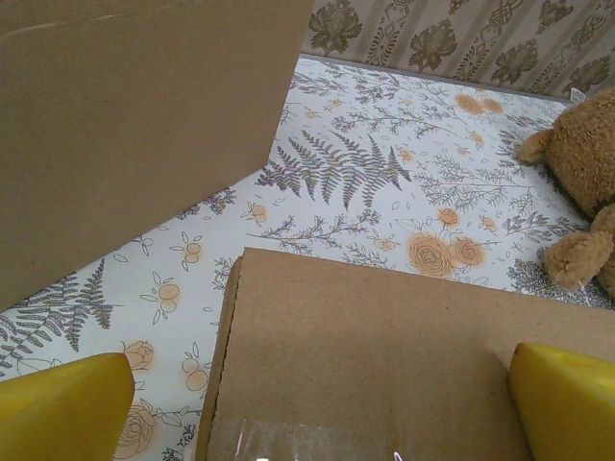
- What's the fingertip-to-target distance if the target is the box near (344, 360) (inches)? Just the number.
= 0.4
